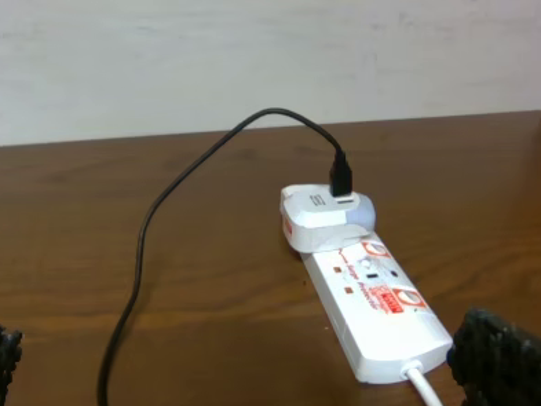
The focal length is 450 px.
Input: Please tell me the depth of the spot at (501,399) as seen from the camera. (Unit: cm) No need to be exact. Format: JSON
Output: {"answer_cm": 9}
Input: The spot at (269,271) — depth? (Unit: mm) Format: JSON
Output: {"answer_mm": 372}
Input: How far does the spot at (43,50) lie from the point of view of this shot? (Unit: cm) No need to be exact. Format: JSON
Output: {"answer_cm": 51}
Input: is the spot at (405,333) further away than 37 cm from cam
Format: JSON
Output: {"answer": false}
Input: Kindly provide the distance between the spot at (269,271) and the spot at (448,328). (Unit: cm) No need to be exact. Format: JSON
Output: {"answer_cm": 14}
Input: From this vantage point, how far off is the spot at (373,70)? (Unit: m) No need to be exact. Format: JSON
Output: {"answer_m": 0.62}
